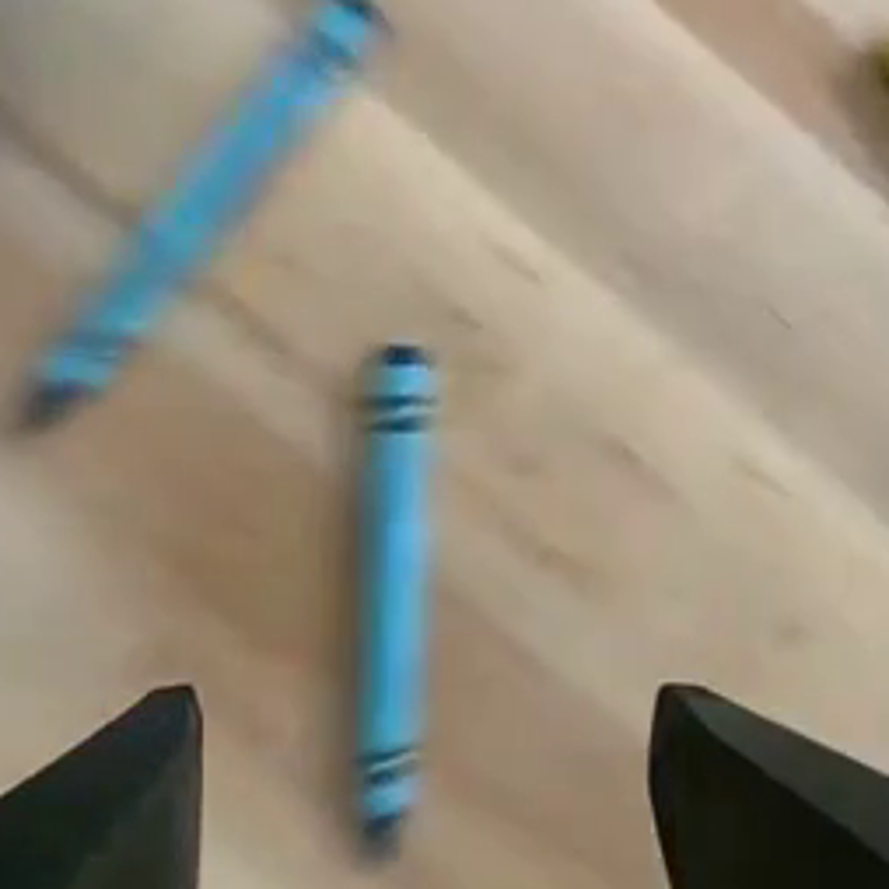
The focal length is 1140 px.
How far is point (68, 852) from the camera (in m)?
0.070
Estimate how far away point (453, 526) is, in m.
0.204
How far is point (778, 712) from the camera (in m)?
0.210
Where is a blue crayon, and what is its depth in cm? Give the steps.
Position in the image: (393, 582)
Opposite edges: (387, 855), (399, 344)
Size in pixels = sqrt((399 - 387)^2 + (855 - 344)^2) = 511 px
Physical size: about 9.2 cm
Distance = focal length * physical size / size in pixels = 1140 * 9.2 / 511 = 20.5 cm
